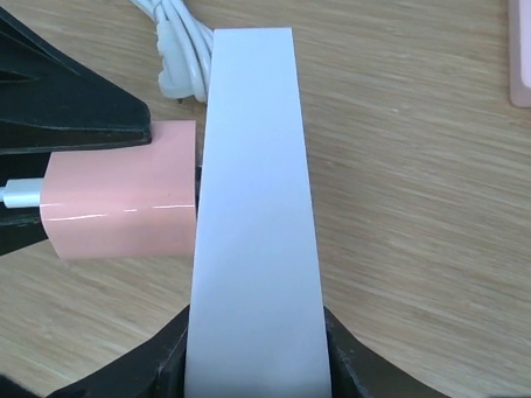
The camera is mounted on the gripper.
If you measured the pink adapter plug at column 125, row 201 with a tape, what would you get along its longest side?
Estimated 44 mm.
Quick check: the pink adapter plug at column 125, row 201 wider than 66 mm?
No
